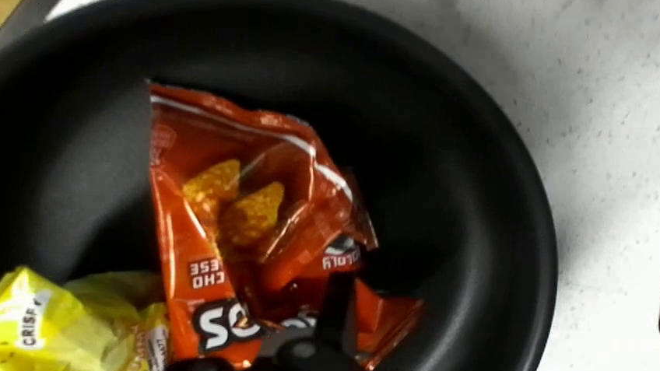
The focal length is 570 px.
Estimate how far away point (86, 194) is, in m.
0.267
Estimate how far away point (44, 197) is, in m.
0.262
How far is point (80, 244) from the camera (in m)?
0.275
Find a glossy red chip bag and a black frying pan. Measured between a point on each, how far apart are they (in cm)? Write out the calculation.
Glossy red chip bag: at (264, 228), depth ≈ 24.8 cm
Black frying pan: at (26, 169), depth ≈ 25.2 cm
Gap in the image plane ≈ 11.0 cm
Depth gap = 25.2 - 24.8 = 0.4 cm
Straight-line distance = sqrt(gap in the image plane^2 + depth gap^2) = sqrt(11.0^2 + 0.4^2) = 11.0 cm
